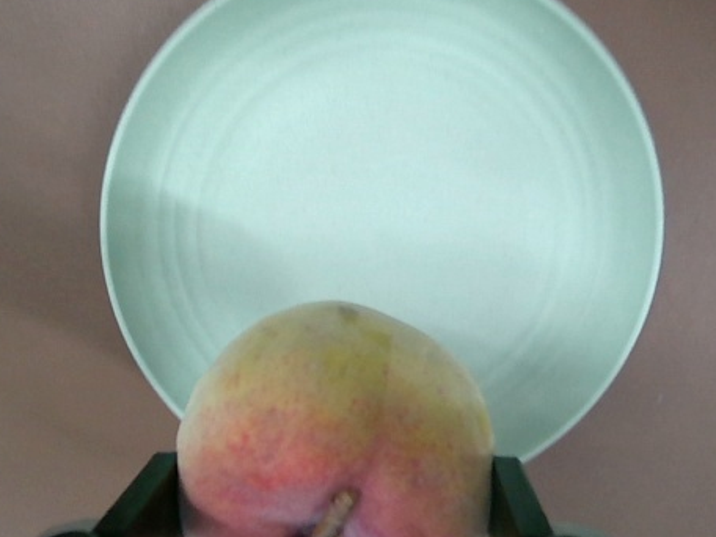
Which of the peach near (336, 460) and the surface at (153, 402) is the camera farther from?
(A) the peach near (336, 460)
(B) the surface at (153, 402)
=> B
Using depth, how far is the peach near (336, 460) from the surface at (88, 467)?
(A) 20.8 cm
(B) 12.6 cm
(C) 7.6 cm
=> A
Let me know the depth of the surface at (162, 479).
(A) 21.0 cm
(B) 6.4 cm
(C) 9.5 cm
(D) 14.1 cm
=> D
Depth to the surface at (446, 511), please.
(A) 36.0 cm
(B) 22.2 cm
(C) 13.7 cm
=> C
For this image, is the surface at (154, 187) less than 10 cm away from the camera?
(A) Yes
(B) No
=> B
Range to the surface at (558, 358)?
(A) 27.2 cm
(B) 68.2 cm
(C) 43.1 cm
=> A
